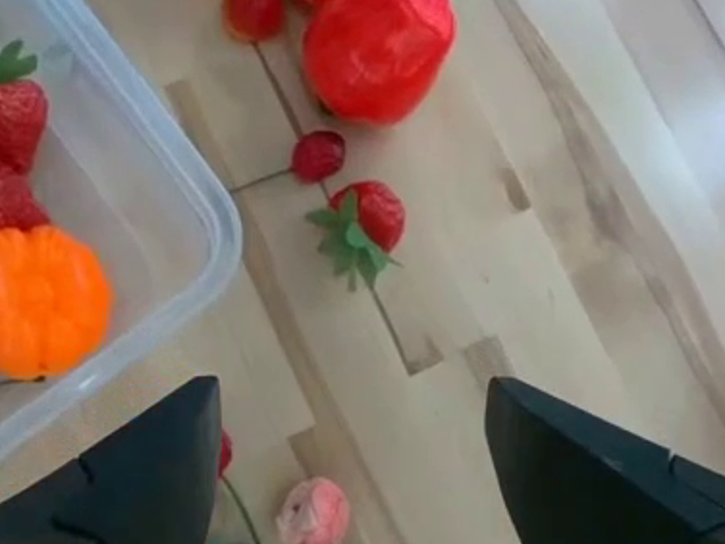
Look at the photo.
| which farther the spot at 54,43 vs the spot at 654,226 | the spot at 654,226 |
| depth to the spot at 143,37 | 10.5 inches |
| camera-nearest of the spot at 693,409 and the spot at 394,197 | the spot at 394,197 |
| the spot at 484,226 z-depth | 11.3 inches |
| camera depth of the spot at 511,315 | 11.1 inches |
